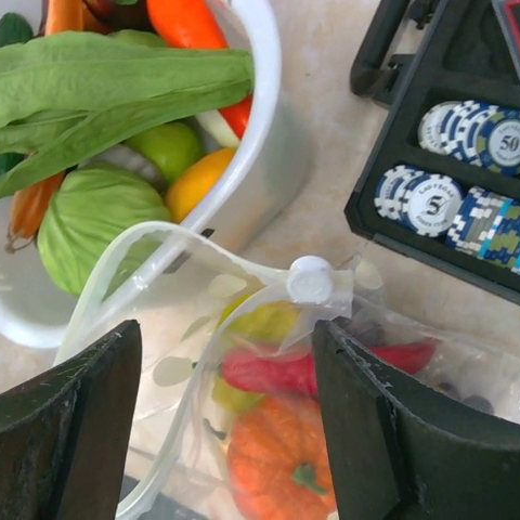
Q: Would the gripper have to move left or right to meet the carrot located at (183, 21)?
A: left
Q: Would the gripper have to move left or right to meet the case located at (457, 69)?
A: right
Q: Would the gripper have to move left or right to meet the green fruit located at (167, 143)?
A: left
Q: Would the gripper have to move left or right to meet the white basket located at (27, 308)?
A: left
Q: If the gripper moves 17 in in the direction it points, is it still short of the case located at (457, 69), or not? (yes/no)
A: no
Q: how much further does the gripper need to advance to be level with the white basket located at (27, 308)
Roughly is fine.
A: approx. 5 in
